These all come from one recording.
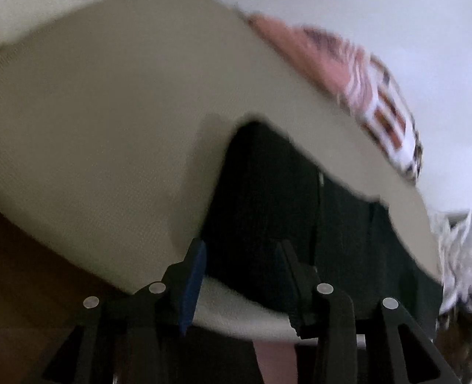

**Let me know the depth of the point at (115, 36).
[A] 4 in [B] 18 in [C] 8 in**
C

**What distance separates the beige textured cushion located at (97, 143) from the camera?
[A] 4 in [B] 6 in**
B

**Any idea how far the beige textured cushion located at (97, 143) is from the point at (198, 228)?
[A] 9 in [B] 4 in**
B

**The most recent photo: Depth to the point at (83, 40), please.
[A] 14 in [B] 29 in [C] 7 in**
C

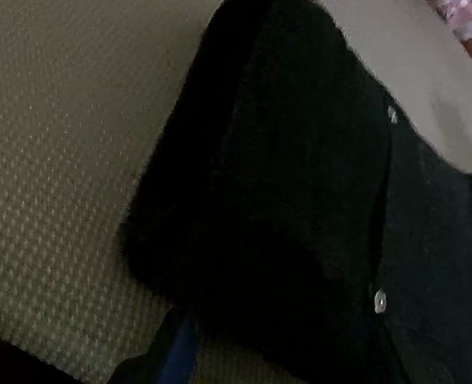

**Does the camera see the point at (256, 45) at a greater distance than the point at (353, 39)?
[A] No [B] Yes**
A

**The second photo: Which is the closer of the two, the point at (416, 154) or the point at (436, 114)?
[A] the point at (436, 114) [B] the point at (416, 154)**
B

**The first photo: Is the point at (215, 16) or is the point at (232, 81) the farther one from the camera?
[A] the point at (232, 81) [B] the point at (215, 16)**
B

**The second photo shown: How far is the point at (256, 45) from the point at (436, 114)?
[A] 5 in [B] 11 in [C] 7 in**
B

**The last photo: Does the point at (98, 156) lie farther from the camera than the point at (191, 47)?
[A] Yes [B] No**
B

